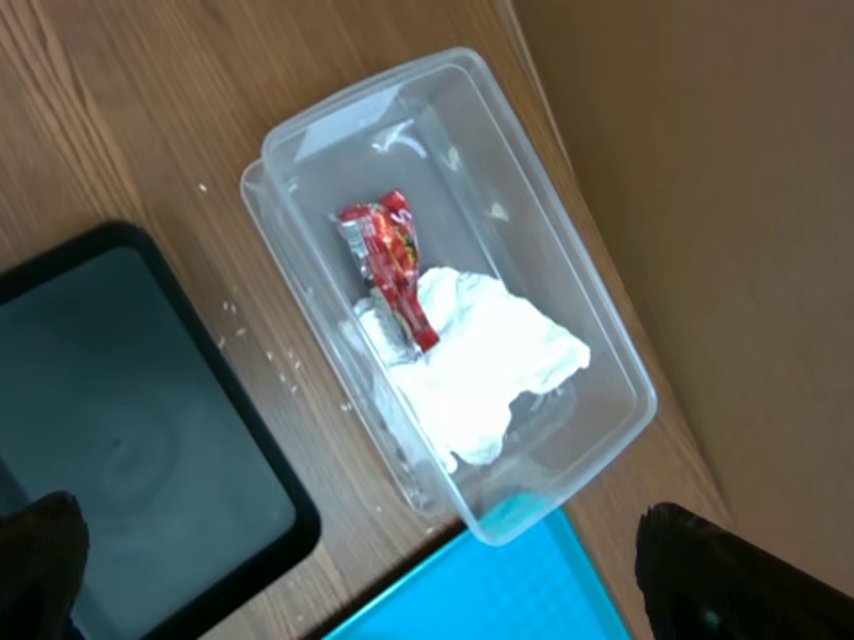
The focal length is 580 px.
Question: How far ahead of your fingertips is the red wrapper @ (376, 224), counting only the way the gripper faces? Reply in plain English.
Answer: About 381 millimetres.

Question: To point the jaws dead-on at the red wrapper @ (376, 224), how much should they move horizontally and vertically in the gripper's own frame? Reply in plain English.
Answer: It's 8 millimetres to the right and 62 millimetres down.

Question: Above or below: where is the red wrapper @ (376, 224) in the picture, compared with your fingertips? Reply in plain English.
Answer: In the picture, the red wrapper @ (376, 224) is above the fingertips.

